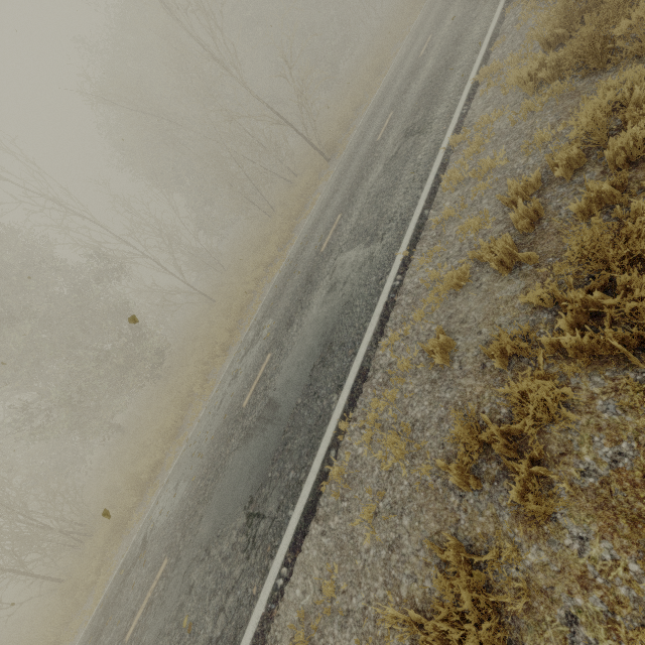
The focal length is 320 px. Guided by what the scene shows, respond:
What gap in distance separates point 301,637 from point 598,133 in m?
6.99

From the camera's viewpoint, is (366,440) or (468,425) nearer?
(468,425)

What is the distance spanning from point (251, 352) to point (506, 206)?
7.62 meters

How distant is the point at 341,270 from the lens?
795 cm

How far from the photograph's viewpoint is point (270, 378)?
25.5ft

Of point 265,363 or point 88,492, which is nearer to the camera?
point 265,363

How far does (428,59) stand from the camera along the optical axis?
11750mm

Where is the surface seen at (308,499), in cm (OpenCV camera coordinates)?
(-20, 262, 477)

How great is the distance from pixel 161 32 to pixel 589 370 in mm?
22362

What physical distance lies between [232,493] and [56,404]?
14.3 meters

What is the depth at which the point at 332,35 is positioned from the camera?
1214 inches

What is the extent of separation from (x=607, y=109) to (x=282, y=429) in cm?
666

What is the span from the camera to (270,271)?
47.1ft

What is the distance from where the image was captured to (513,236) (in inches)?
179

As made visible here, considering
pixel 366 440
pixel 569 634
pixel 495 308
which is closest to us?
pixel 569 634

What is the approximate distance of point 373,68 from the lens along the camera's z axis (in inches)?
781

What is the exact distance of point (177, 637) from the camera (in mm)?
5281

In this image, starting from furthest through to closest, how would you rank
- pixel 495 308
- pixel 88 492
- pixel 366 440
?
pixel 88 492
pixel 366 440
pixel 495 308

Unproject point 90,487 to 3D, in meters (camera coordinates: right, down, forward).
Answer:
(-14.23, 10.09, 19.75)

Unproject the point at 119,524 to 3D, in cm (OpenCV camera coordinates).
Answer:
(-717, 714, 1139)

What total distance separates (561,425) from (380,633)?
2.68 meters

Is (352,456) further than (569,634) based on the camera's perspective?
Yes

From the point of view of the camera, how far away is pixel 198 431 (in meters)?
10.1
